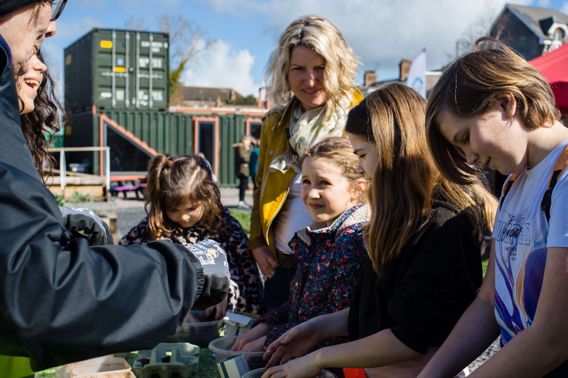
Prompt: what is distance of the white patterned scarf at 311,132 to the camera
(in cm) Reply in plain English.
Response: Along the camera's viewing axis, the white patterned scarf at 311,132 is 290.5 cm out.

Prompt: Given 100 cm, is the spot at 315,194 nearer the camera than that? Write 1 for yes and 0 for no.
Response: 0

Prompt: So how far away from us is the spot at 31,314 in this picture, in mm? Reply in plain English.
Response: Measured from the camera, the spot at 31,314 is 1318 mm away.

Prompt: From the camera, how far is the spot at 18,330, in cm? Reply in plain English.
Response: The spot at 18,330 lies at roughly 131.8 cm from the camera.

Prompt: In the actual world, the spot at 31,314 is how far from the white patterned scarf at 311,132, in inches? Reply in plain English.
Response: Between the spot at 31,314 and the white patterned scarf at 311,132, the distance is 65.3 in.

